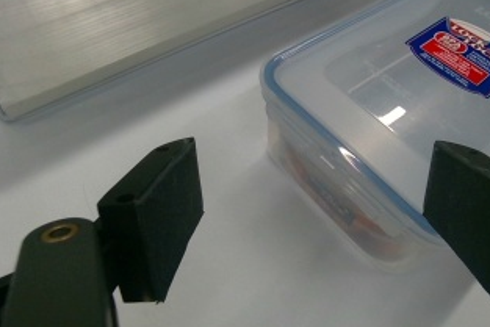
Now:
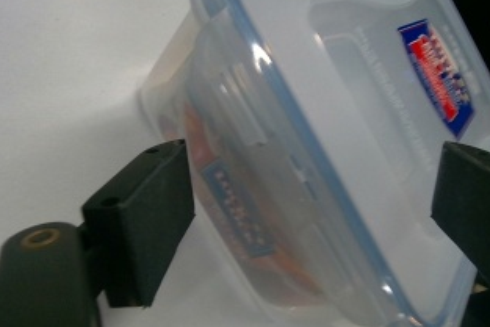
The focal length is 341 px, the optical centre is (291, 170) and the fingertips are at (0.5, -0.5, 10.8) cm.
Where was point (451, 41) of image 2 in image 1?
[488, 16]
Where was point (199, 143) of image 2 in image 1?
[298, 164]
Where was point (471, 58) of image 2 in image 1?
out of view
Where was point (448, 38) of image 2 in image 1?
[483, 16]
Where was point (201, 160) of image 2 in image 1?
[302, 173]
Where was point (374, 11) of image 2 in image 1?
[381, 42]
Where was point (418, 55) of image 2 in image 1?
[431, 50]
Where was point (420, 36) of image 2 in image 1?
[435, 35]
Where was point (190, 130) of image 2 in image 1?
[291, 159]
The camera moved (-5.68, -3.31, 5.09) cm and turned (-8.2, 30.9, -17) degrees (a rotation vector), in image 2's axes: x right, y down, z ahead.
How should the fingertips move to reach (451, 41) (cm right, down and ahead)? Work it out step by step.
Match in image 1: (488, 16)
Lens distortion: small
Corrected for the turn = (488, 16) rotated by (8.2, -30.9, 17) degrees = (330, 19)
Parallax in x = 330 − 451 = -121 px
Pixels from centre = 330 − 291 = 39 px
Depth = (focal length × move right − pixels from centre × move ahead) ÷ parallax = (341 × (-5.68) − 39 × 5.09) ÷ (-121) = (-1936.88 − 198.51) ÷ (-121) = -2135.39 ÷ (-121) = 17.6 cm
Right of the camera = (x − centre x) × depth ÷ focal length = (451 − 291) × 17.6 ÷ 341 = 8.3 cm
Down from the camera = (y − centre y) × depth ÷ focal length = (41 − 170) × 17.6 ÷ 341 = -6.7 cm
From the fingertips = (right, down, depth) − fingertips = (8.3, -6.7, 17.6) − (0.5, -0.5, 10.8) = (7.8, -6.2, 6.8) cm
Between the fingers? no
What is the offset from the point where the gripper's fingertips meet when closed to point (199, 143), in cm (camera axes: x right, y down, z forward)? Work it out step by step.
Match in image 1: (298, 164)
Lens distortion: small
Corrected for the turn = (298, 164) rotated by (8.2, -30.9, 17) degrees = (108, 82)
Parallax in x = 108 − 199 = -91 px
Pixels from centre = 108 − 291 = -183 px
Depth = (focal length × move right − pixels from centre × move ahead) ÷ parallax = (341 × (-5.68) − (-183) × 5.09) ÷ (-91) = (-1936.88 − (-931.47)) ÷ (-91) = -1005.41 ÷ (-91) = 11.0 cm
Right of the camera = (x − centre x) × depth ÷ focal length = (199 − 291) × 11.0 ÷ 341 = -3.0 cm
Down from the camera = (y − centre y) × depth ÷ focal length = (143 − 170) × 11.0 ÷ 341 = -0.9 cm
From the fingertips = (right, down, depth) − fingertips = (-3.0, -0.9, 11.0) − (0.5, -0.5, 10.8) = (-3.5, -0.4, 0.2) cm
Between the fingers? maybe
